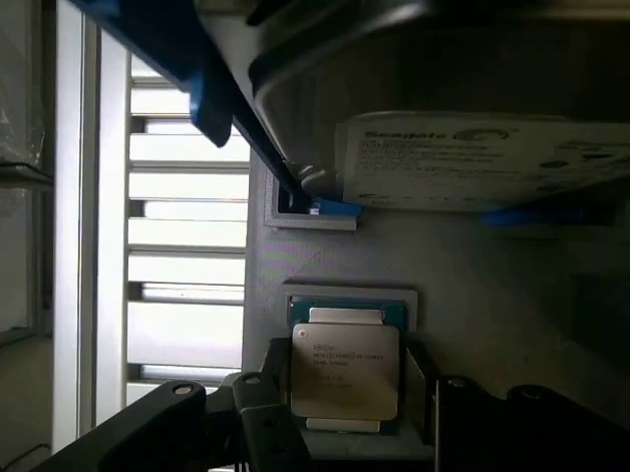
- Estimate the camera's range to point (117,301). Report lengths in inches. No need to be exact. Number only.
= 7
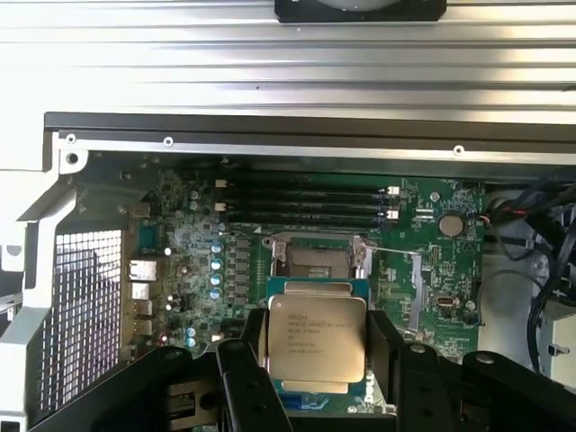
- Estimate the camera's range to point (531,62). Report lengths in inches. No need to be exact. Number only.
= 13
